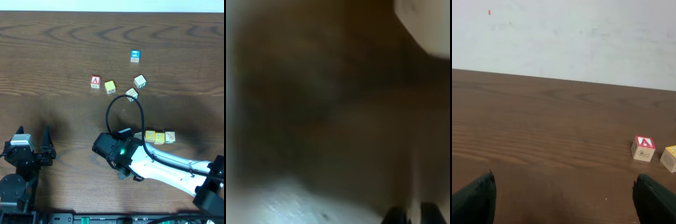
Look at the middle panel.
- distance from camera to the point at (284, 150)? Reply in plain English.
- That's 9.5 centimetres.
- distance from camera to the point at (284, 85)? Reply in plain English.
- That's 9.0 centimetres.
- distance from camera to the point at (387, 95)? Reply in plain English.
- That's 9.1 centimetres.
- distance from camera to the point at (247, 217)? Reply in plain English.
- That's 10.2 centimetres.
